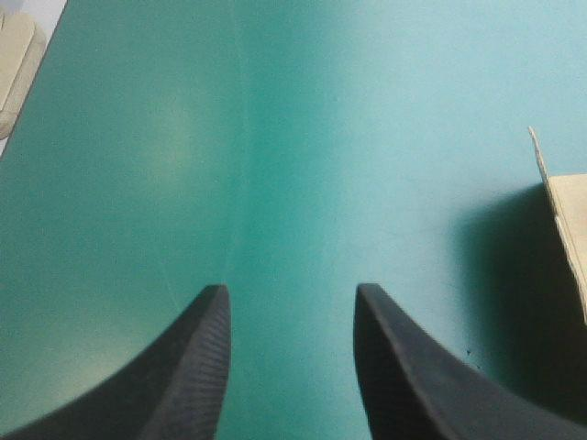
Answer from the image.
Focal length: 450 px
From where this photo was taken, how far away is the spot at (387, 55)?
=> 0.388 meters
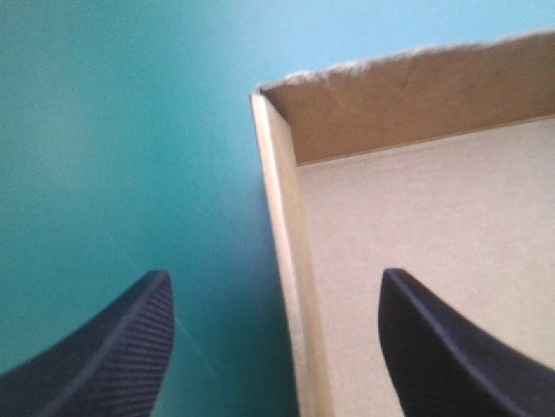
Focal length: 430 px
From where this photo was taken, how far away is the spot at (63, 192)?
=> 0.247 meters
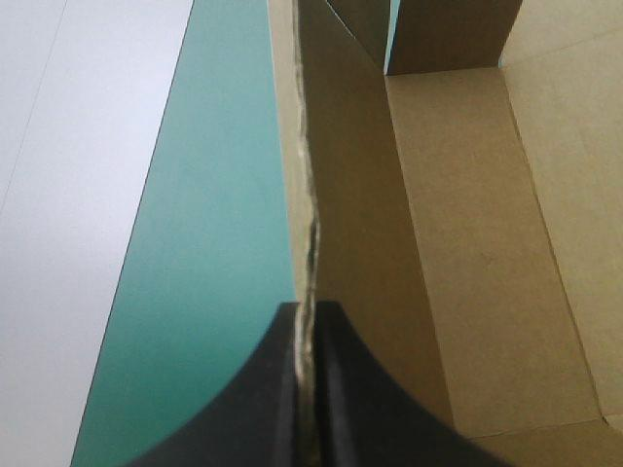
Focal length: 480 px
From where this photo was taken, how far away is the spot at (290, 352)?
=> 0.091 meters
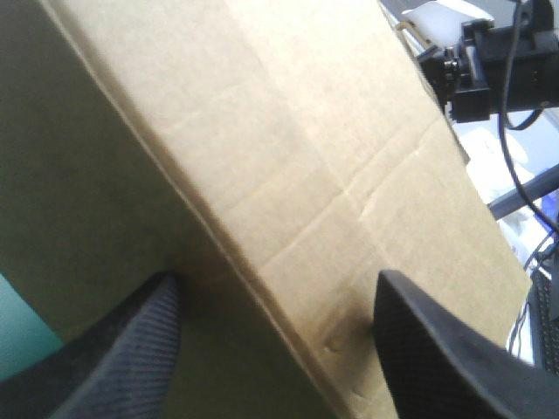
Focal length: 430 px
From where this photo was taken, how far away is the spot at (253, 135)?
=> 0.119 meters
